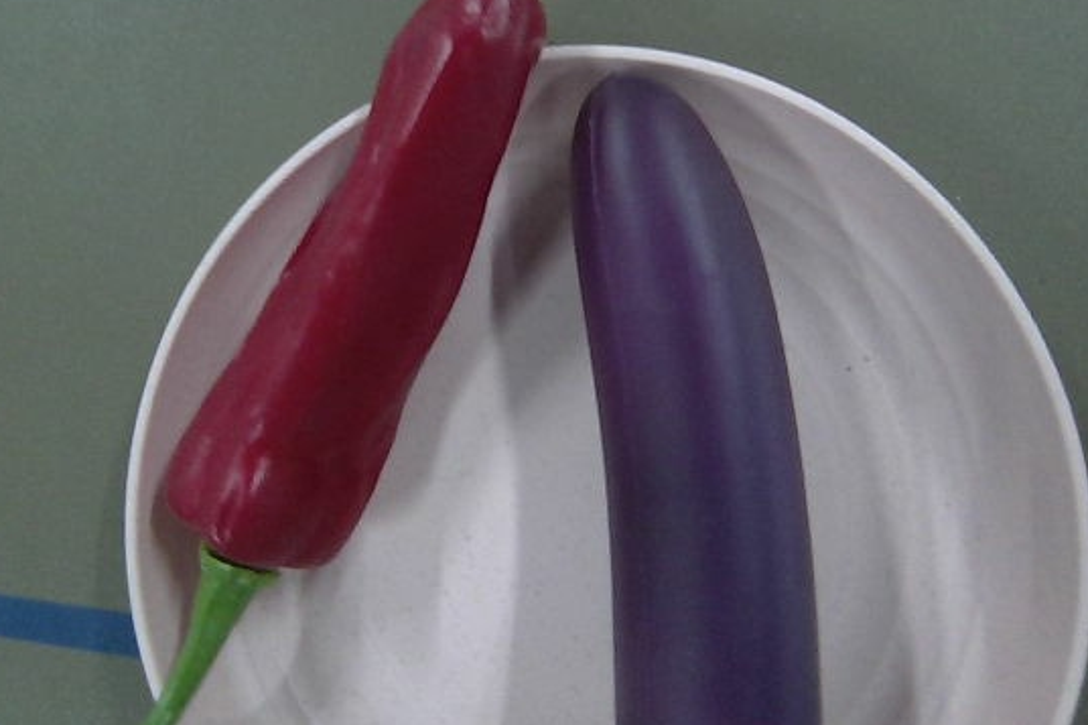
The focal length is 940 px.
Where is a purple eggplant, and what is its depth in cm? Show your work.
Location: (711, 561)
Edge pixels: (599, 413), (789, 397)
Size in the image = sqrt((789 - 599)**2 + (413 - 397)**2) = 191 px
Actual size ~ 3.7 cm
Depth = focal length * actual size / size in the image = 940 * 3.7 / 191 = 18.2 cm
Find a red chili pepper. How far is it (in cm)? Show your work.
Location: (283, 449)
Edge pixels: (260, 313), (407, 391)
Size in the image = sqrt((407 - 260)**2 + (391 - 313)**2) = 166 px
Actual size ~ 3.6 cm
Depth = focal length * actual size / size in the image = 940 * 3.6 / 166 = 20.4 cm
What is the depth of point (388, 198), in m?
0.19
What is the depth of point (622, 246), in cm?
19.2
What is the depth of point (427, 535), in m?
0.22
